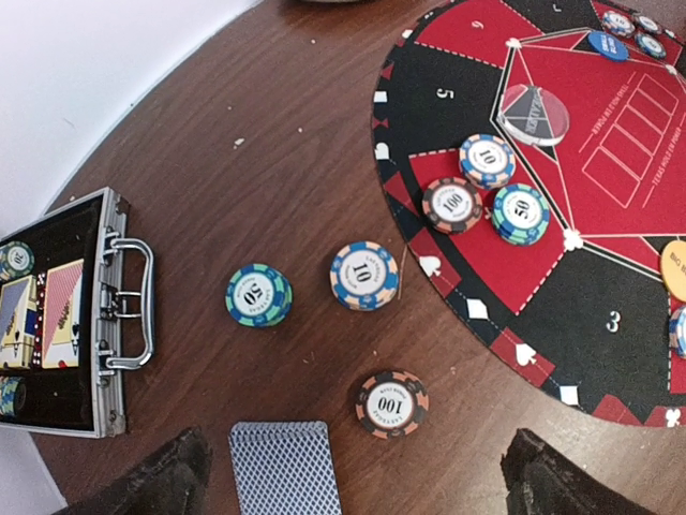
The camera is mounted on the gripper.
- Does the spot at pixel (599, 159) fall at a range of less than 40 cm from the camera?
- yep
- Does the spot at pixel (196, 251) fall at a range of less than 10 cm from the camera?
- nope
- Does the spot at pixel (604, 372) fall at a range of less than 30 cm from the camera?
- yep
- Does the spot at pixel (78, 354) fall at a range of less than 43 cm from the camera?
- yep
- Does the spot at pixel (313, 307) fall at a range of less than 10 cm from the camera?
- nope
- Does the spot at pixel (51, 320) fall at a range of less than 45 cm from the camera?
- yep
